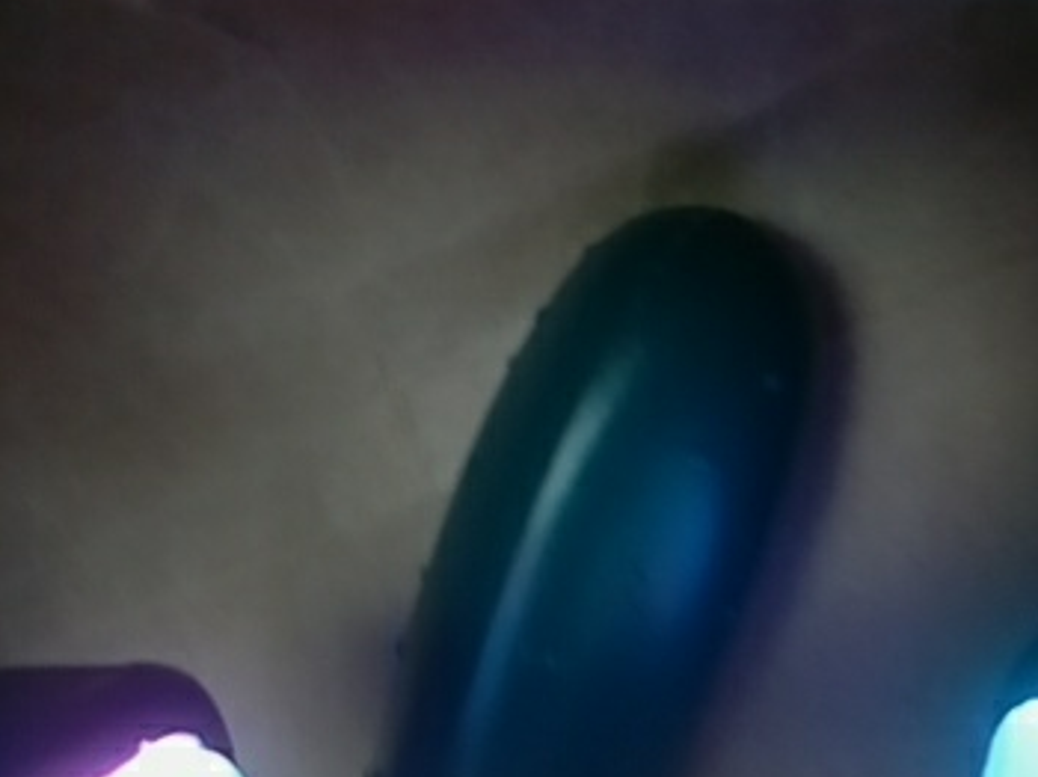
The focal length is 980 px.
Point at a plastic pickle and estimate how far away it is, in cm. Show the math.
Location: (597, 603)
Opposite edges: (439, 536), (725, 668)
Size in the image = √((725 - 439)² + (668 - 536)²) = 315 px
Real size ≈ 2.3 cm
Depth = focal length · real size / size in the image = 980 · 2.3 / 315 = 7.2 cm
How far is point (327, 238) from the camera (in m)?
0.09
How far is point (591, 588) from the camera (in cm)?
6.6
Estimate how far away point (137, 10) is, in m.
0.09
